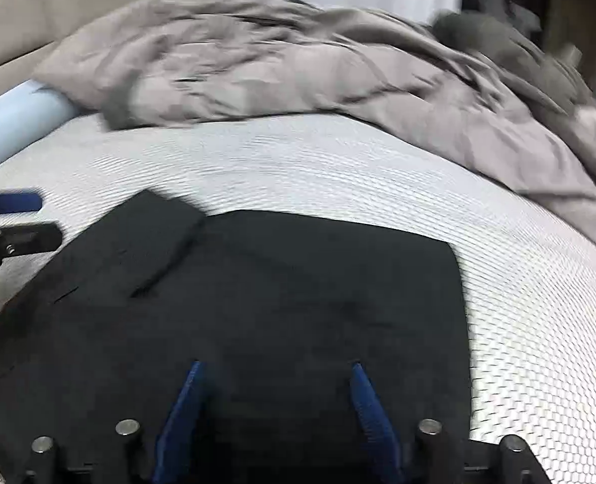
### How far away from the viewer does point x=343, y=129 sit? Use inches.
18.7in

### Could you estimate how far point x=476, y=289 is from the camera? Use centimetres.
20.9cm

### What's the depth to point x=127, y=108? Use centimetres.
47.6cm

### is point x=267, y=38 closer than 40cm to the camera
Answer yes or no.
No

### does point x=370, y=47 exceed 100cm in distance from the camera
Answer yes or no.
No

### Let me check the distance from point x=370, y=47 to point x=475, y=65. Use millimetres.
219mm

